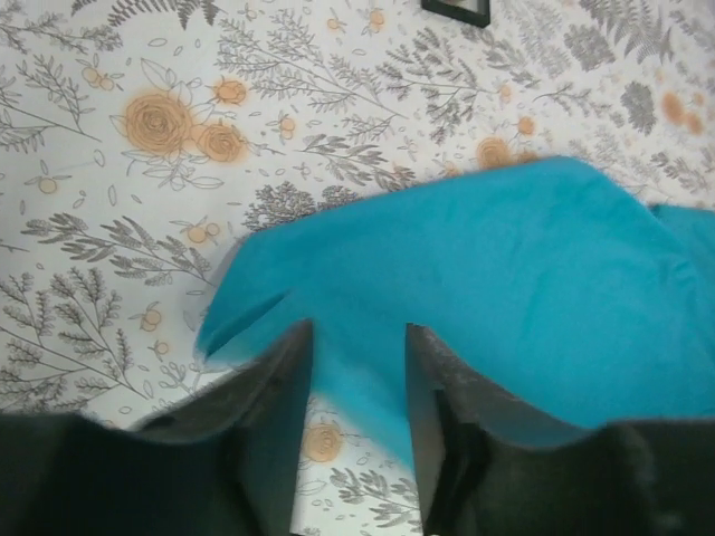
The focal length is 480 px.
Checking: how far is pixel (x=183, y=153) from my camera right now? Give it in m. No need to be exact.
Roughly 0.32 m.
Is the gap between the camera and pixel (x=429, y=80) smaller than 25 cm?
No.
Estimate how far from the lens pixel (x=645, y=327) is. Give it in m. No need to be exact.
Roughly 0.48 m.
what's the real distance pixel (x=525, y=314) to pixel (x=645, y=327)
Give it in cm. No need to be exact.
Roughly 16 cm.
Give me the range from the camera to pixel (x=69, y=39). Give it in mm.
Roughly 305 mm.
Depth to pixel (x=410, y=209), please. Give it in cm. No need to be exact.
Roughly 38 cm.
